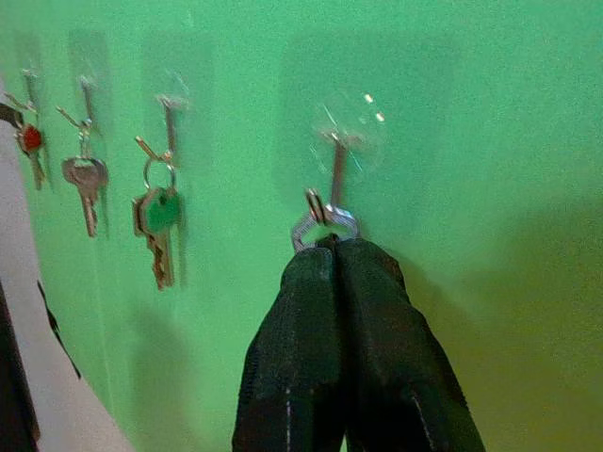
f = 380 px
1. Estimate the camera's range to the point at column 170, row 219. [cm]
16.6cm
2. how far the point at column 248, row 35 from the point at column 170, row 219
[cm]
8.5cm
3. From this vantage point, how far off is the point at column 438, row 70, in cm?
8.4cm
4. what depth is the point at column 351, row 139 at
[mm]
103mm
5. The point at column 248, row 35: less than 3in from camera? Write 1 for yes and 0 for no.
0
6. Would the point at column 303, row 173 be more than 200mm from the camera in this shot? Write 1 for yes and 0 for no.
0
